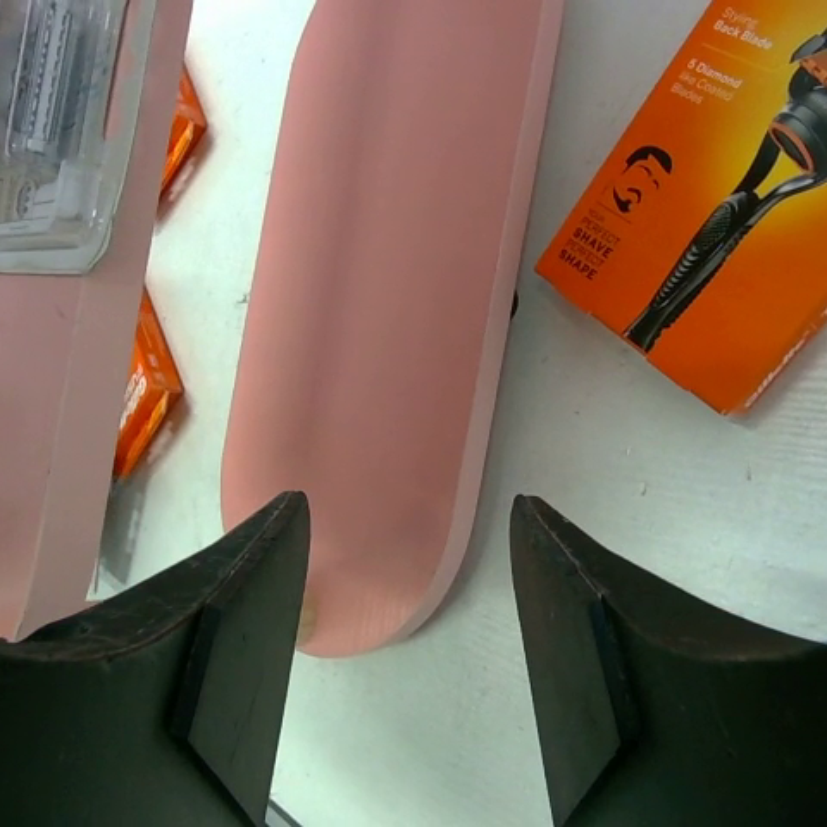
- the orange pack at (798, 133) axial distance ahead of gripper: 12.5 cm.
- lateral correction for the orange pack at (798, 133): Right.
